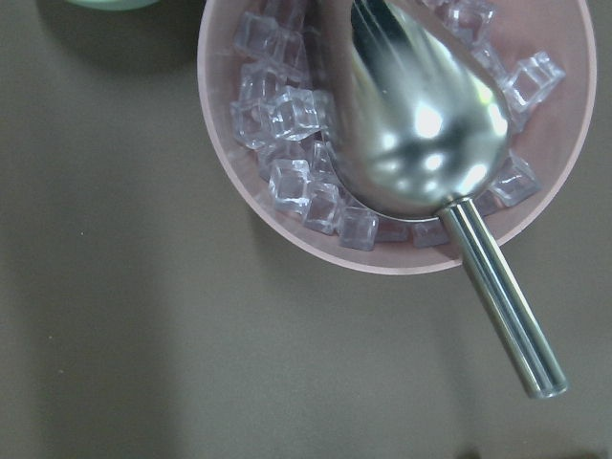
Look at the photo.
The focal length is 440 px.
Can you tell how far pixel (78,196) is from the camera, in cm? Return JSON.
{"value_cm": 30.3}
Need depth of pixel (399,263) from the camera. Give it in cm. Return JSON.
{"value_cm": 23.2}
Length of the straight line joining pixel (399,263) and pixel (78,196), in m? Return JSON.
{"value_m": 0.220}
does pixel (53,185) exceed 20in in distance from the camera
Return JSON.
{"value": false}
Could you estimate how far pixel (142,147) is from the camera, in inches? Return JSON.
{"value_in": 11.9}
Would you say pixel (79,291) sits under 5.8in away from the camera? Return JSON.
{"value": false}
